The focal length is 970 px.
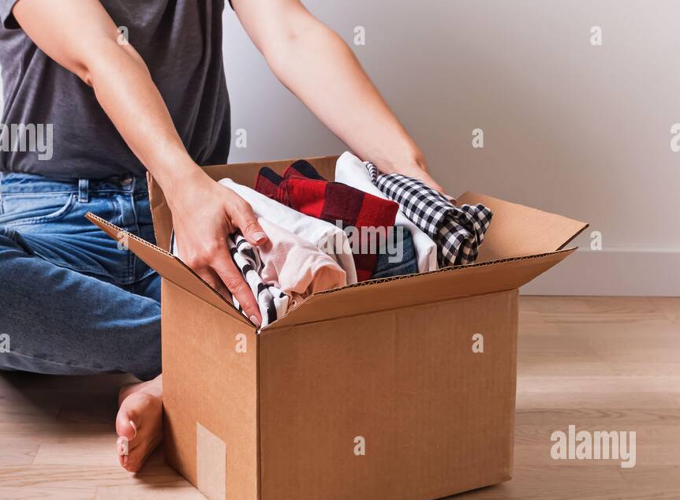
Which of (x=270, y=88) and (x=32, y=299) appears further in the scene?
(x=270, y=88)

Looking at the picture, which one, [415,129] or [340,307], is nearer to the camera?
[340,307]

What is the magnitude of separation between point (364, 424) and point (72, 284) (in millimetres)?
425

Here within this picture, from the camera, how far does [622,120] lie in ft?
5.89

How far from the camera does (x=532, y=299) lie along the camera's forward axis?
183 centimetres

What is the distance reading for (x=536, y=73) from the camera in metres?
1.77

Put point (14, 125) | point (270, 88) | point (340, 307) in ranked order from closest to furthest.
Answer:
point (340, 307) < point (14, 125) < point (270, 88)

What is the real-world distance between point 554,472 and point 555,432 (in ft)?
0.36

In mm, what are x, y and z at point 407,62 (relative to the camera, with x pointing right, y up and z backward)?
(122, 339, -1755)

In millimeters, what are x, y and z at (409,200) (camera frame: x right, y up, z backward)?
(74, 53, -1031)

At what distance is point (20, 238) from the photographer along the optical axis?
121 cm

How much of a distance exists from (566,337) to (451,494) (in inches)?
24.1

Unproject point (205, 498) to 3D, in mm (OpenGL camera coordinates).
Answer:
(-147, -273, -1053)

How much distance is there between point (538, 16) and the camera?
1.75 m

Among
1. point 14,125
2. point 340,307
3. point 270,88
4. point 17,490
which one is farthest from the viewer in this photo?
point 270,88

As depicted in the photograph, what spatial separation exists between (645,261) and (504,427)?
88 cm

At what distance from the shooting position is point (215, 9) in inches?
56.1

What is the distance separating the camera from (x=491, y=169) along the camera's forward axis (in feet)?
5.94

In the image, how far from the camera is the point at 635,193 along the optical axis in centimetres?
182

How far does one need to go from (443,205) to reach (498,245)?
14 centimetres

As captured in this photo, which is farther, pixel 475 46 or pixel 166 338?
pixel 475 46

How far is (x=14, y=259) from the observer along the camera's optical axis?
1.15 metres

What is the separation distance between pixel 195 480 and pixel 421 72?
95 centimetres
